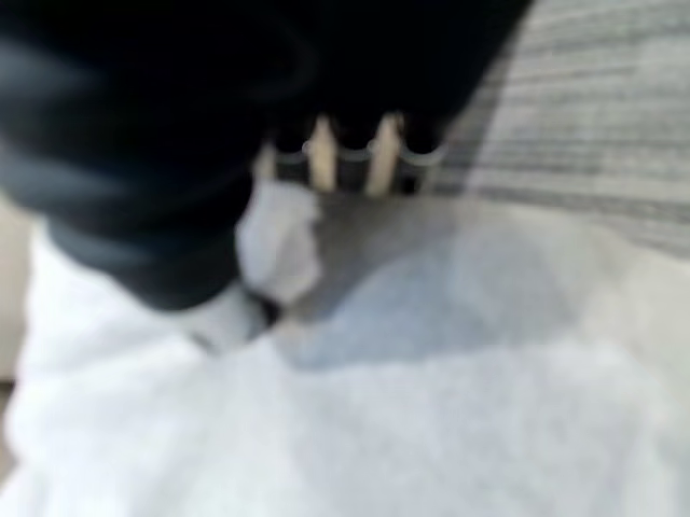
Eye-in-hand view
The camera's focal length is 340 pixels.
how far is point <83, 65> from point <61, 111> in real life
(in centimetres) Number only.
1.6
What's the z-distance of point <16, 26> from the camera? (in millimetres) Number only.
54
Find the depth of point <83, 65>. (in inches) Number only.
2.2
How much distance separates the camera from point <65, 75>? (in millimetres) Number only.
57
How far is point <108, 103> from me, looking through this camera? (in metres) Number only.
0.062
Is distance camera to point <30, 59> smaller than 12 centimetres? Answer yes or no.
Yes.
